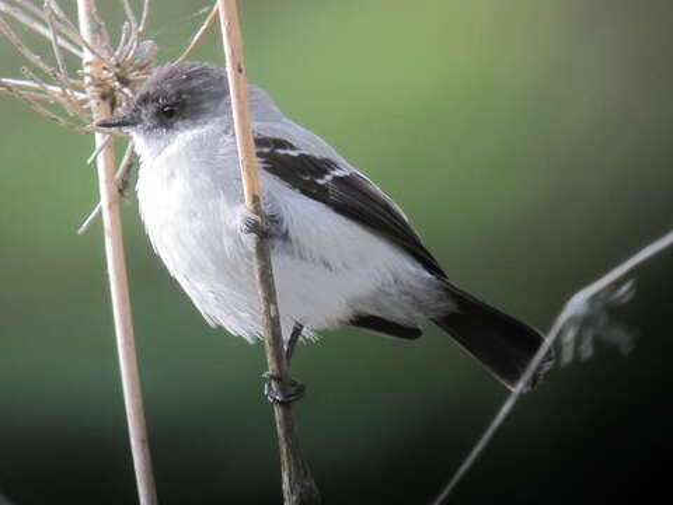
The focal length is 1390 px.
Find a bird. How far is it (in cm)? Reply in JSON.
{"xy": [303, 230], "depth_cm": 31.5}
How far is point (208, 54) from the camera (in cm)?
37.9
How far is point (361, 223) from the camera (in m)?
0.329
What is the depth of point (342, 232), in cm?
32.5
